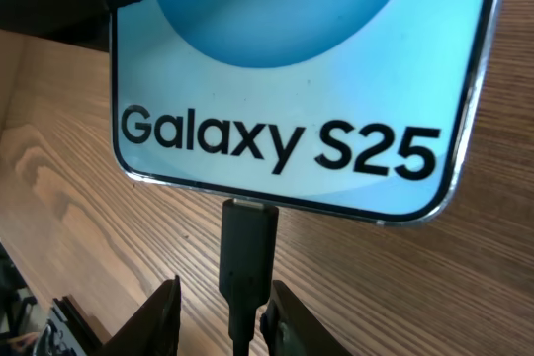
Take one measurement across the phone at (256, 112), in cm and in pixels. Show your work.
True span ≈ 7.0 cm
Edges: (112, 112), (474, 112)
Span in the image = 474 − 112 = 362 px
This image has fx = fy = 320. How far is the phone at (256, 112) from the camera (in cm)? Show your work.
Distance from the camera = focal length × true span / span in the image = 320 × 7.0 / 362 = 6.2 cm
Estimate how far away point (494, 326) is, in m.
0.175
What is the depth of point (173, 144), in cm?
7.0
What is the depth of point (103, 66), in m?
0.443
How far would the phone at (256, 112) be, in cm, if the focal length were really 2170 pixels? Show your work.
Distance from the camera = focal length × true span / span in the image = 2170 × 7.0 / 362 = 42.0 cm
